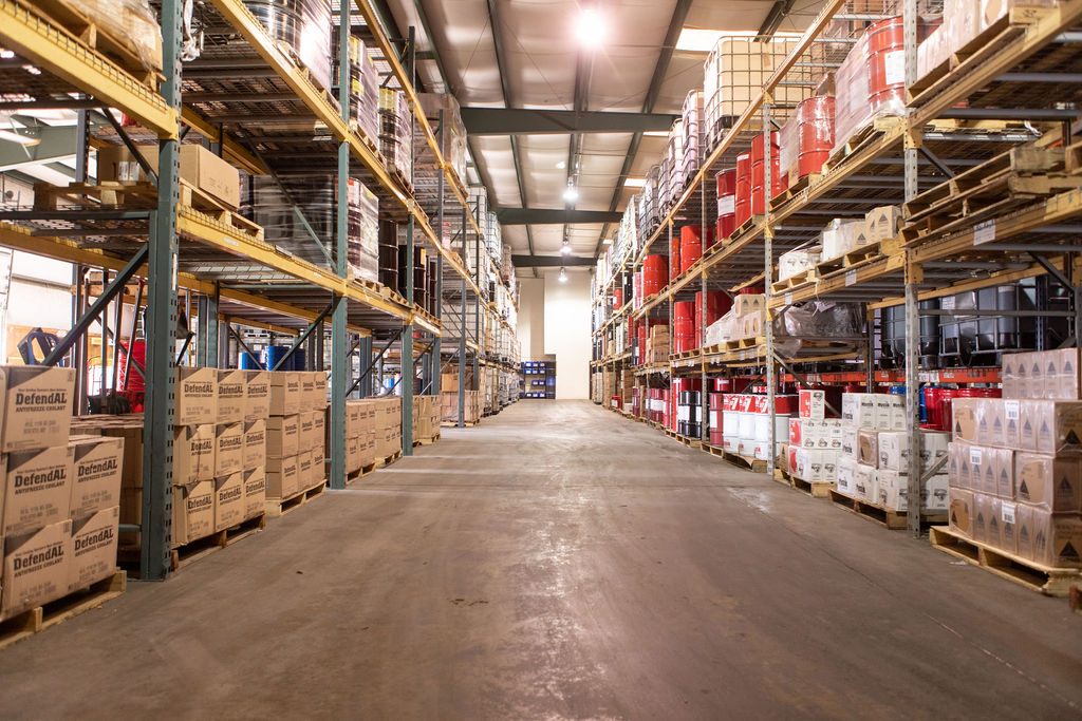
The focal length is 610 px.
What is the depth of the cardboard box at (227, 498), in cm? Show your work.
Edge pixels: (229, 474), (229, 528)
Actual span: about 34.1 cm
Span in the image = 528 - 474 = 54 px
Distance from the camera = focal length * actual span / span in the image = 610 * 34.1 / 54 = 385.2 cm
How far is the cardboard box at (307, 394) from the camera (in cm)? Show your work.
Edge pixels: (307, 371), (308, 411)
Actual span: about 34.3 cm
Span in the image = sqrt((308 - 307)^2 + (411 - 371)^2) = 40 px
Distance from the camera = focal length * actual span / span in the image = 610 * 34.3 / 40 = 523.1 cm
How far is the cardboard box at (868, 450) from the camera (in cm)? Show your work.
Edge pixels: (867, 429), (867, 465)
Actual span: about 27.2 cm
Span in the image = 465 - 429 = 36 px
Distance from the camera = focal length * actual span / span in the image = 610 * 27.2 / 36 = 460.9 cm
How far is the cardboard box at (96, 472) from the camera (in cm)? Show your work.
Edge pixels: (84, 435), (83, 517)
Actual span: about 38.6 cm
Span in the image = sqrt((84 - 83)^2 + (517 - 435)^2) = 82 px
Distance from the camera = focal length * actual span / span in the image = 610 * 38.6 / 82 = 287.1 cm
